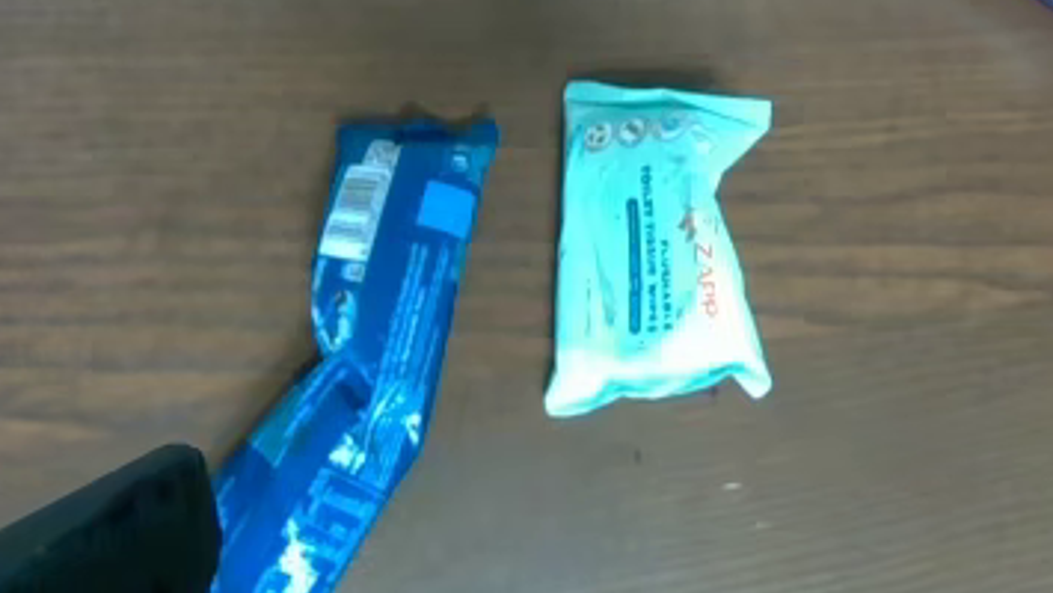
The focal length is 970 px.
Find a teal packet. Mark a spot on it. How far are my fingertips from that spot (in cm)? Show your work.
Where the fingertips would meet: pixel (660, 503), depth ≈ 9.5 cm
Teal packet: pixel (657, 336), depth ≈ 34.2 cm
Forward = object depth - fingertip depth = 34.2 - 9.5 = 24.7 cm
Right of the fingertips ≈ -0.4 cm
Down from the fingertips ≈ 2.8 cm
Straight-line distance = sqrt(forward^2 + right^2 + down^2) = sqrt(24.7^2 + (-0.4)^2 + 2.8^2) = 24.9 cm
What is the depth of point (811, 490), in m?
0.375
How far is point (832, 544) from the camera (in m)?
0.370
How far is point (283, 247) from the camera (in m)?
0.358
